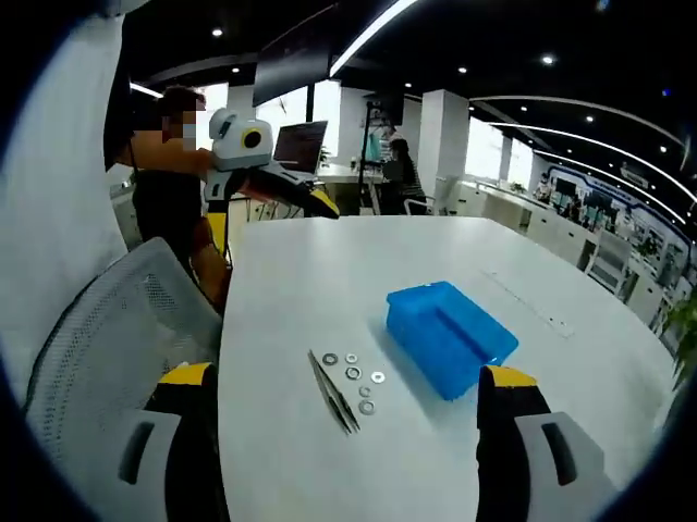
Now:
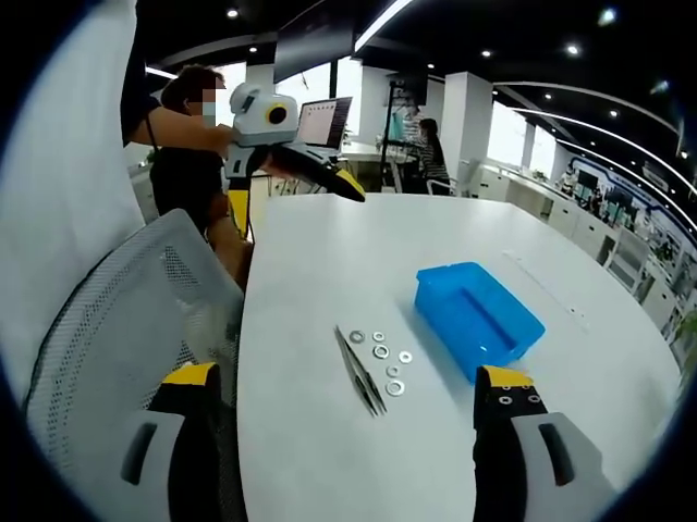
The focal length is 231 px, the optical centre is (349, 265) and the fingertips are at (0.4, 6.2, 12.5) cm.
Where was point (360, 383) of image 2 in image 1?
[334, 404]
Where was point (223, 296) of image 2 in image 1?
[202, 321]
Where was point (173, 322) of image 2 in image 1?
[155, 345]
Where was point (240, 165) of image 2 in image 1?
[218, 189]
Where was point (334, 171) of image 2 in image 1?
[310, 191]
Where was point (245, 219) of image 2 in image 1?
[223, 242]
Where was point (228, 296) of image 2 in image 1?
[207, 321]
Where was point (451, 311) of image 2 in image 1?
[423, 330]
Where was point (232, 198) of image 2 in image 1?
[211, 221]
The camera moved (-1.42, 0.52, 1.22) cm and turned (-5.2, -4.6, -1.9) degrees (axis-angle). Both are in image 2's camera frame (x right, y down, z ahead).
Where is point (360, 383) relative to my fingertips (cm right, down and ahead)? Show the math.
Match in image 1: (334, 404)
Lens distortion: too large to triangulate
Depth ≈ 21.4 cm
Right of the camera ≈ 1.1 cm
Down from the camera ≈ 12.1 cm
From the fingertips = (right, down, depth) − fingertips = (1.1, 12.1, 21.4) − (0.4, 6.2, 12.5) = (0.7, 5.9, 8.9) cm
Between the fingers? no
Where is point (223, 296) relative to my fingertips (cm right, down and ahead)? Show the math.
Match in image 1: (202, 321)
Lens distortion: too large to triangulate
Depth ≈ 29.0 cm
Right of the camera ≈ -17.9 cm
Down from the camera ≈ 4.4 cm
From the fingertips = (right, down, depth) − fingertips = (-17.9, 4.4, 29.0) − (0.4, 6.2, 12.5) = (-18.3, -1.8, 16.5) cm
Between the fingers? no
